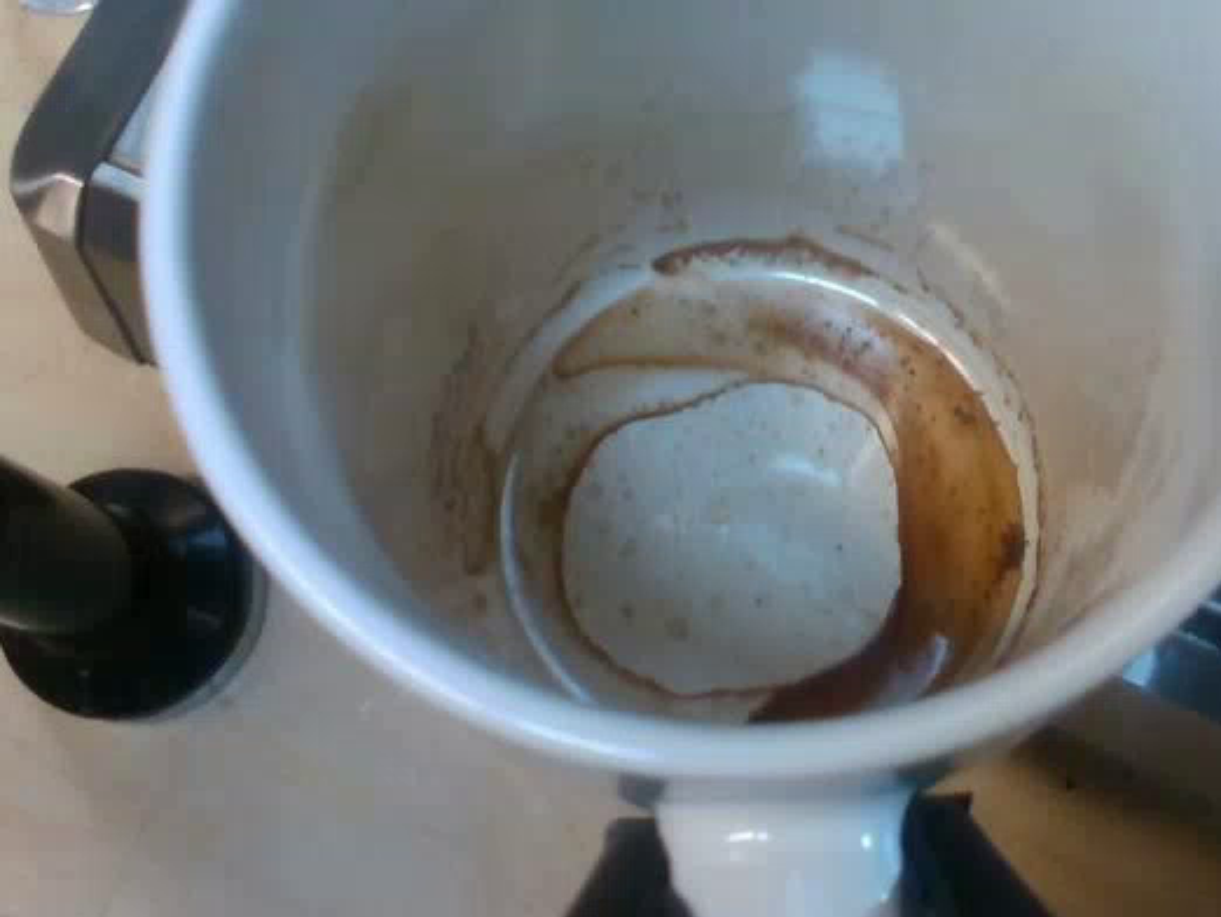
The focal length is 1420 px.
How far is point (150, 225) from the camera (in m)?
0.091
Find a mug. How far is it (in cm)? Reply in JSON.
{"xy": [726, 539], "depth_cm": 16.0}
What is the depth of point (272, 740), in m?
0.281
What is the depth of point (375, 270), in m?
0.124
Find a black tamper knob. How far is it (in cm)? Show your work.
Position in the image: (118, 597)
Endpoints: (132, 471), (132, 716)
Size in pixels = 716 − 471 = 245 px
Actual size ≈ 4.9 cm
Distance from the camera = focal length × actual size ÷ size in pixels = 1420 × 4.9 ÷ 245 = 28.4 cm
